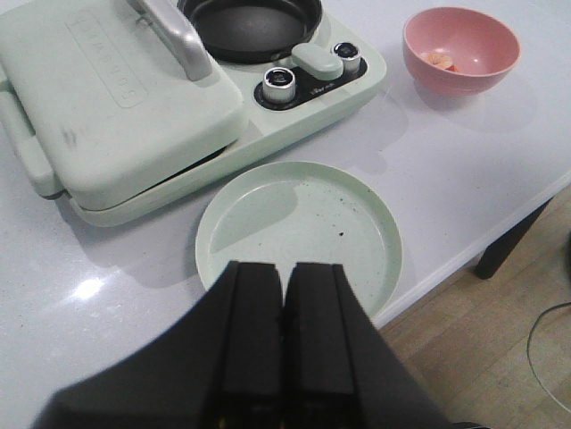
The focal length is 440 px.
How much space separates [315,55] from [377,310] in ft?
0.793

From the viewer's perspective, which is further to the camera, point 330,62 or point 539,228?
point 539,228

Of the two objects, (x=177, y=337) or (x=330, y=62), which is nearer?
(x=177, y=337)

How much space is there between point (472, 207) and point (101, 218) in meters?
0.352

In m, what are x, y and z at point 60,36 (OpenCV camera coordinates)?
(-0.212, -0.148, 0.413)

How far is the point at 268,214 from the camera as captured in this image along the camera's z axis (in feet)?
1.398

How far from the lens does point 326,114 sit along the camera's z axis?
17.65 inches

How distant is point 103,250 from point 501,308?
1189 millimetres

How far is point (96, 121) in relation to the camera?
0.362m

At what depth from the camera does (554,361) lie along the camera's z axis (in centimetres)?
117.5

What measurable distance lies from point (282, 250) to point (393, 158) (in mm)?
170

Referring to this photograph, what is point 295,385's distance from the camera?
0.238ft

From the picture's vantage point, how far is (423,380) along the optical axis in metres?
1.133

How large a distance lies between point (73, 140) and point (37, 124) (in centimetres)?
4.3

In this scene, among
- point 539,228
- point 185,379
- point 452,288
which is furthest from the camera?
point 539,228

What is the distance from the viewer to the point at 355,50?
0.461 m

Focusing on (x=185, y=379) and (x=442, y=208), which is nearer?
(x=185, y=379)

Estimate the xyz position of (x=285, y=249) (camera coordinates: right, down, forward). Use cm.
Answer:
(-0.1, 5.1, 40.6)

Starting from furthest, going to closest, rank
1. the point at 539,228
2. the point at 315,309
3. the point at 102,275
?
the point at 539,228, the point at 102,275, the point at 315,309

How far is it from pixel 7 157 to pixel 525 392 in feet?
4.081

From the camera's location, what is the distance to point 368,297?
0.382m

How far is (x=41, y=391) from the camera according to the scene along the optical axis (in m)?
0.336

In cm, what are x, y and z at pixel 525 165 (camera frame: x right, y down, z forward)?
(26.1, -3.1, 48.1)
